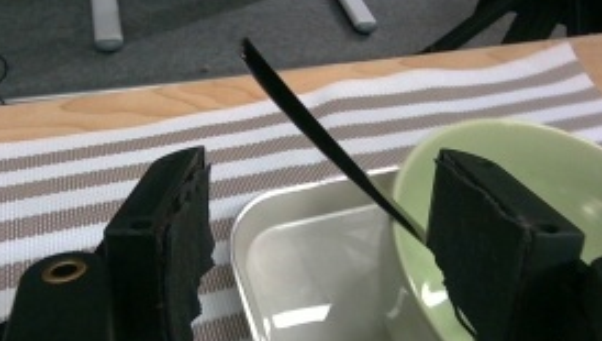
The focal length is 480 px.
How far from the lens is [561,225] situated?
0.076 m

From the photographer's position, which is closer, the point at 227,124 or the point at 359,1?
the point at 227,124

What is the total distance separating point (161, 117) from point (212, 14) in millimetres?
1182

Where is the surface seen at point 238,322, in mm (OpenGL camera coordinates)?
(-25, -61, -190)

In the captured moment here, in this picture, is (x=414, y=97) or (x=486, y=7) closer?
(x=414, y=97)

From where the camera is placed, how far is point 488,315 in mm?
83

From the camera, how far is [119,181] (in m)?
0.224

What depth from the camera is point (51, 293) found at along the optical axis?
6.3 cm

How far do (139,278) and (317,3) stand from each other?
4.976ft

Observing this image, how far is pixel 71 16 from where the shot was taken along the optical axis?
49.75 inches

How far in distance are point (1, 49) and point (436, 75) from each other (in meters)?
1.206

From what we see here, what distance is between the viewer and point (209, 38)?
4.251 ft

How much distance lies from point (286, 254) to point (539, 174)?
0.108 meters

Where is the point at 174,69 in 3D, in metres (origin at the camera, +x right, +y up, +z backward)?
(-0.324, 0.259, -1.200)

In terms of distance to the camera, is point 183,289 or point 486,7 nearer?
point 183,289

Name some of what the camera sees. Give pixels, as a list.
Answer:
- dark spoon handle (317, 137)

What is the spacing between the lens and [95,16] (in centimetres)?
122.2

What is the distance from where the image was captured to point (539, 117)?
302 millimetres
